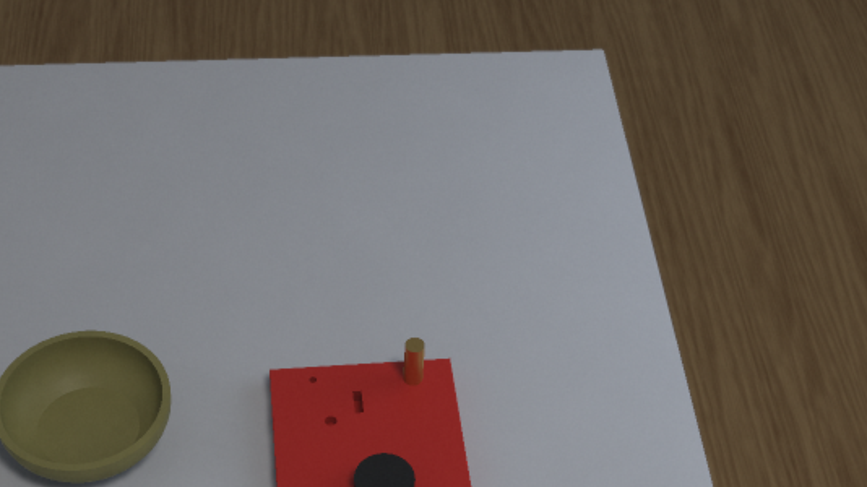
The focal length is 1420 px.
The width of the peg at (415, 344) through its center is 1.1 cm.
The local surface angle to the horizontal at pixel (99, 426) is 0 deg.
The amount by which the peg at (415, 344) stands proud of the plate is 3.0 cm.
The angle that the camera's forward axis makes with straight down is 44 deg.
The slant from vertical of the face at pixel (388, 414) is 90 deg.
